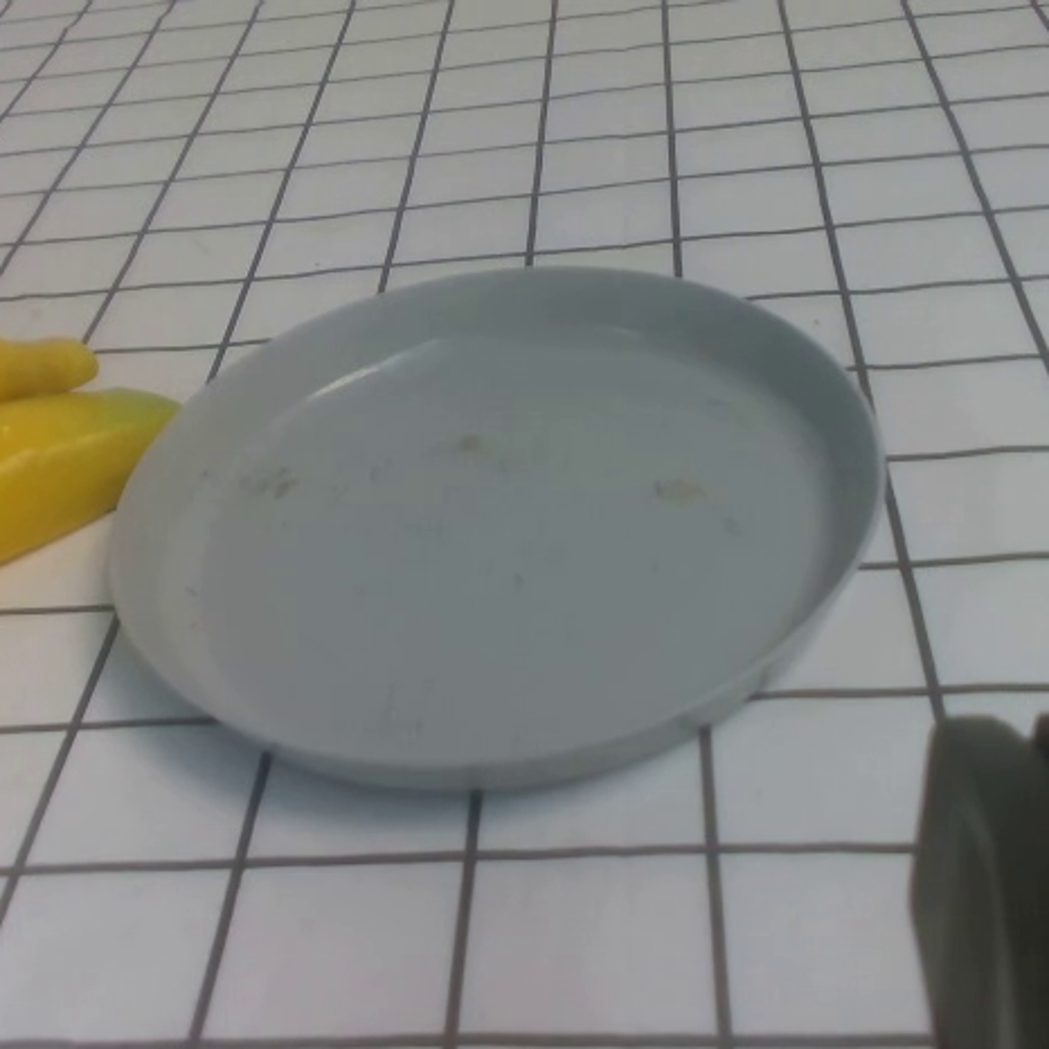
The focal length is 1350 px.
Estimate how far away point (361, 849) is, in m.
0.275
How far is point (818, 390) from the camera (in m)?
0.346
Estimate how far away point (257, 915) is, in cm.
26.7
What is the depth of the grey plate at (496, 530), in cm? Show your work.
Physical size ≈ 18.2 cm
Opposite edges: (115, 529), (872, 529)
Apparent size = 872 - 115 = 757 px
Distance from the camera = focal length × physical size / apparent size = 1350 × 18.2 / 757 = 32.5 cm
